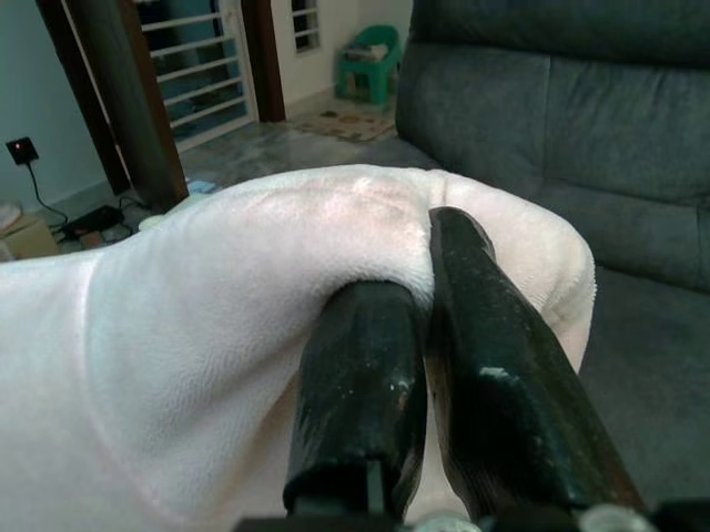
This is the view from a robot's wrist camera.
I want the depth gap: how far behind the spot at <379, 202> is the spot at <619, 165>, in centimeters? No need to be exact. Leave out the unit.
63

Camera-to-spot at <631, 119> range, in centimeters? No need to be exact. Leave out the unit.
70

Is the spot at <135, 52> in excess of 200 cm from the lens? (Y/N)
N

Report the depth value at the spot at <464, 295>. Report lengths in centimeters. No need to be exact. Leave out the unit.
6

